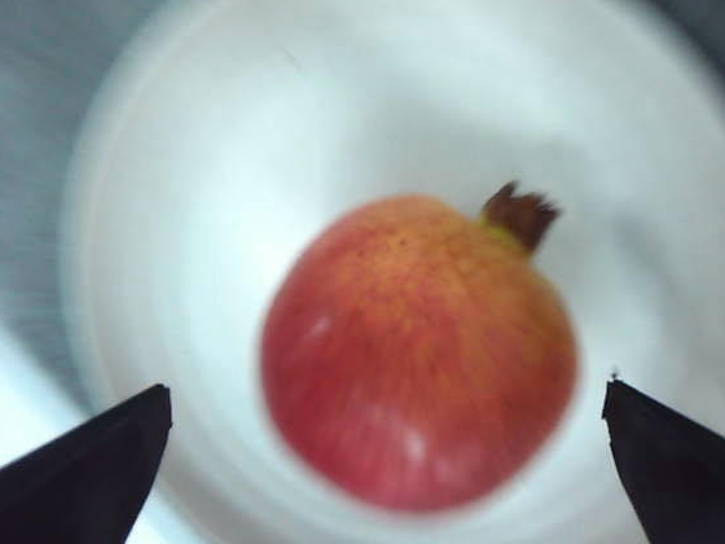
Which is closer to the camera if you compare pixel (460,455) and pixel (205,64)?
Pixel (460,455)
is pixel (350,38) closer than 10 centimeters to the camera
No
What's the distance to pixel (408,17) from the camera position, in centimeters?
Around 16.3 centimeters
